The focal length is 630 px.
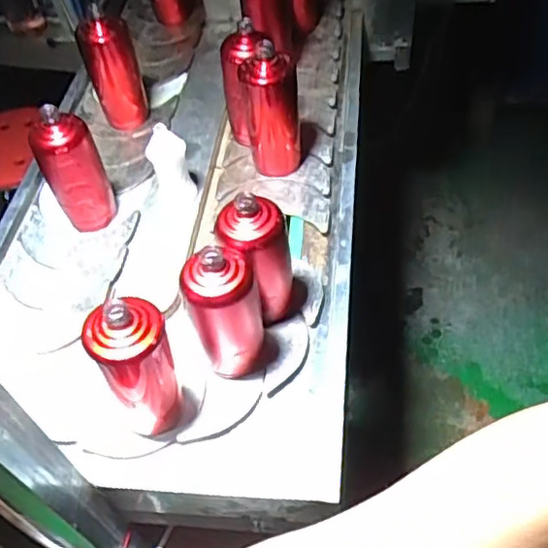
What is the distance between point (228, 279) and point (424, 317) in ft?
3.665

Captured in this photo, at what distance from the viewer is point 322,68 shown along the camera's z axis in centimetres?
127.8

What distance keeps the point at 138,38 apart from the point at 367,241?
86.1 centimetres

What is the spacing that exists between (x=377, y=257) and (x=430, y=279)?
0.180 m

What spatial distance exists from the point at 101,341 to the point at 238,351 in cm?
19.5

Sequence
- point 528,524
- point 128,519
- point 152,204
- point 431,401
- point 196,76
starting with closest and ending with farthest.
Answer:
point 528,524, point 128,519, point 152,204, point 196,76, point 431,401

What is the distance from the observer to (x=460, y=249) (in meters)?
1.867

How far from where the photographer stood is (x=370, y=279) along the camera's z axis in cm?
179.6

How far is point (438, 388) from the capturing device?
5.040ft

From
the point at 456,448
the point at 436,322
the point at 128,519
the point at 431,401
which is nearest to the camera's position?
the point at 456,448

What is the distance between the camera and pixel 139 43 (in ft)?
4.765

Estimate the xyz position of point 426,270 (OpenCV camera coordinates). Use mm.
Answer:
(434, -9, 1814)

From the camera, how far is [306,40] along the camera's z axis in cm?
134.0

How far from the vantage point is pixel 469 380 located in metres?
1.547

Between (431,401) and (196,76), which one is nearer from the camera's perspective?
(196,76)

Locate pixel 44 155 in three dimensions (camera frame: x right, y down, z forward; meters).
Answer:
(-0.325, -0.166, 0.924)

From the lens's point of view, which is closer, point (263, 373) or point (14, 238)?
point (263, 373)

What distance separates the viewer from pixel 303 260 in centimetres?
91.7

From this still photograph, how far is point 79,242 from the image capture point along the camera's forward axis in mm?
1004

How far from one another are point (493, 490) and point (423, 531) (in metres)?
0.046

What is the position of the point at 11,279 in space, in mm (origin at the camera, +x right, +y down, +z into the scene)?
(-393, 10, 960)

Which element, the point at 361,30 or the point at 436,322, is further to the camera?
the point at 436,322

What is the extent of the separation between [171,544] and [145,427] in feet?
0.579
